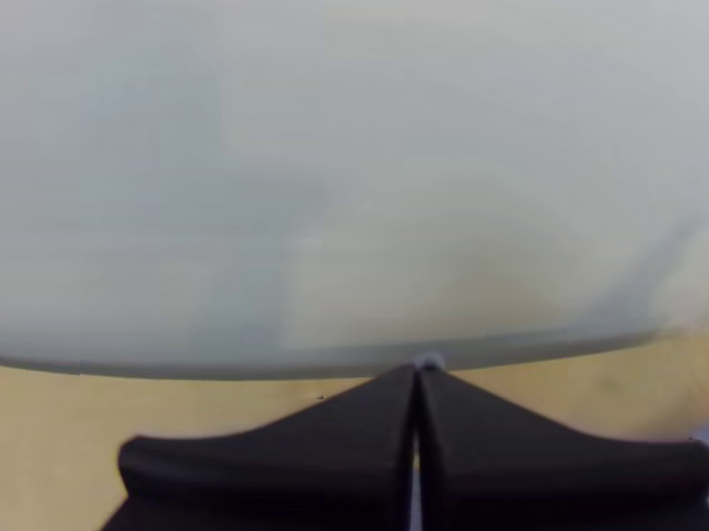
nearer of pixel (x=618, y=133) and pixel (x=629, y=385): Pixel (x=618, y=133).
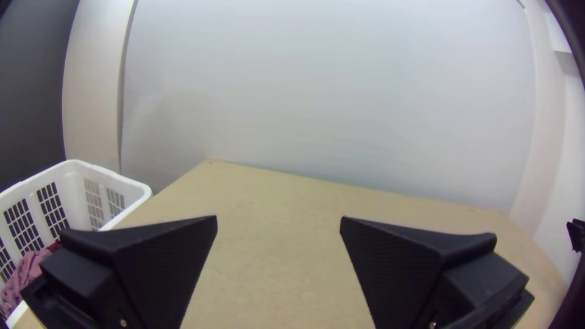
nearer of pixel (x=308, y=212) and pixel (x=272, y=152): Pixel (x=308, y=212).
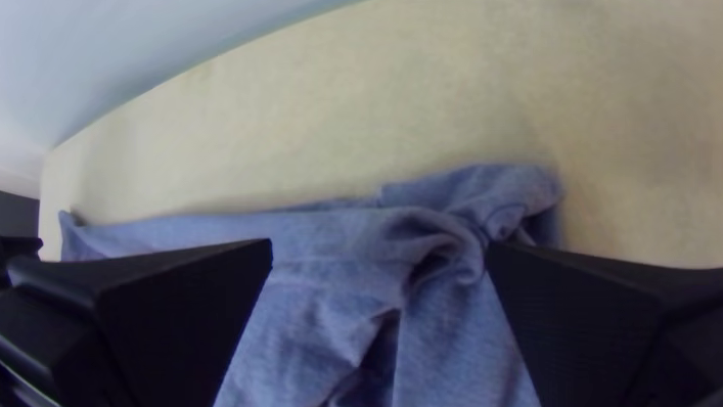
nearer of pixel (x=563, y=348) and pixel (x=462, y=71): Pixel (x=563, y=348).
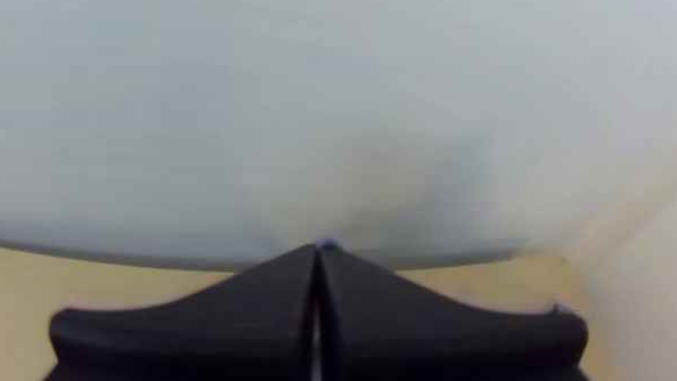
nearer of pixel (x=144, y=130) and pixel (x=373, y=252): Pixel (x=144, y=130).
